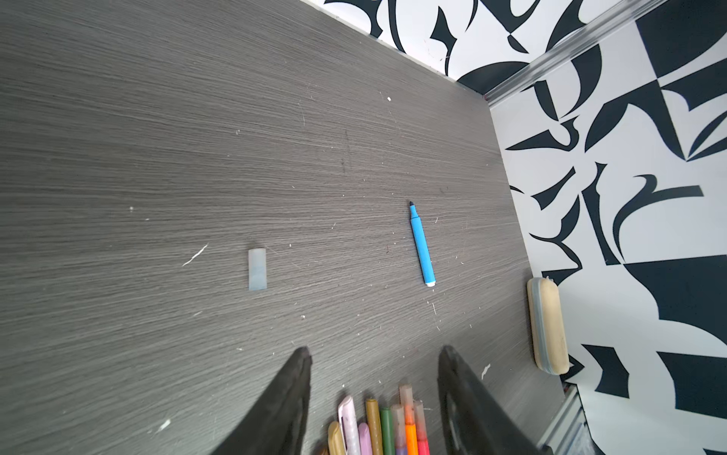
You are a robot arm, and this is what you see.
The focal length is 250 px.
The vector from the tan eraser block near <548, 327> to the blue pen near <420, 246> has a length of 365 millimetres.
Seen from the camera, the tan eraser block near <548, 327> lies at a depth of 523 millimetres.
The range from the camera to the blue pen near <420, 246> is 381 millimetres.
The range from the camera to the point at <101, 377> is 174 millimetres.
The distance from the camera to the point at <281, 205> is 280 millimetres.
